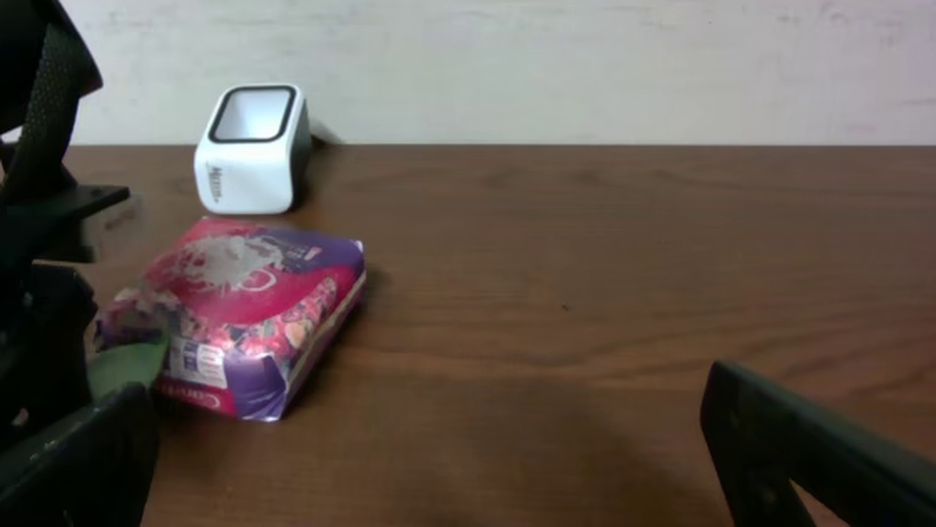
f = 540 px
(1) How far do the arm's fingertips sit from the pink-and-purple packet near x=248, y=293?
Solution: 22.8 cm
